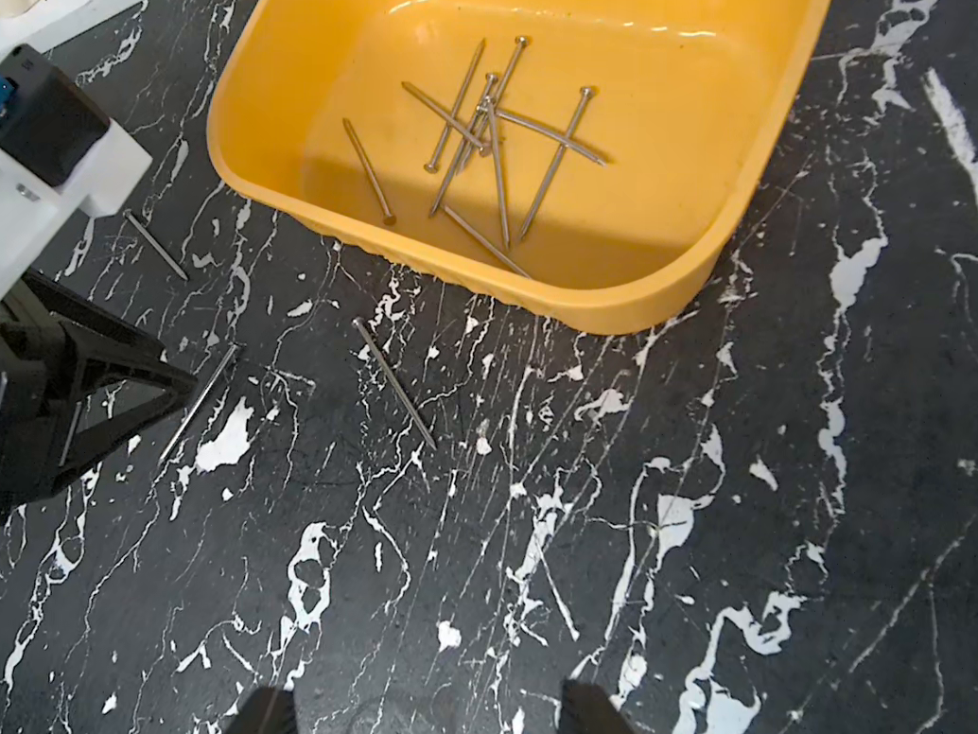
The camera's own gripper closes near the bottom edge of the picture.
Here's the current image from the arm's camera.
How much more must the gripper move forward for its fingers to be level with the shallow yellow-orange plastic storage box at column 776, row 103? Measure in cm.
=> 15.2 cm.
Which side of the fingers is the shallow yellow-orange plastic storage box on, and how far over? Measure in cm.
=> 10.9 cm right.
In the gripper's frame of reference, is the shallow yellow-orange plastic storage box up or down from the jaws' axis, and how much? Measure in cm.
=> 6.4 cm up.
